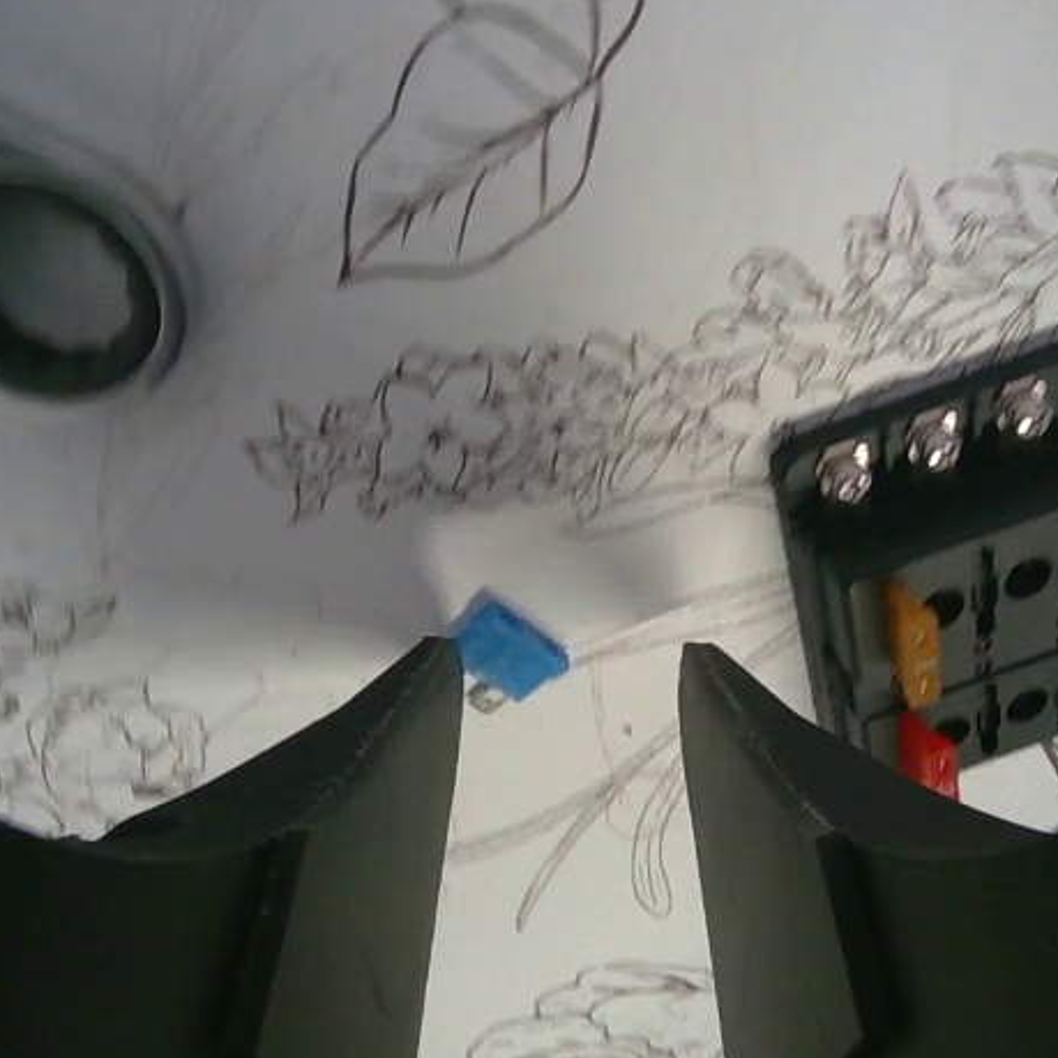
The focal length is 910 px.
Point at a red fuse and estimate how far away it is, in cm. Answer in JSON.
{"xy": [927, 754], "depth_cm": 14.9}
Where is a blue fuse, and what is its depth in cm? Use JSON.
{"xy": [512, 655], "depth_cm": 15.8}
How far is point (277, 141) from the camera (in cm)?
10.9
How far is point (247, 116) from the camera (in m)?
0.107
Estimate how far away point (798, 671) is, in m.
0.175
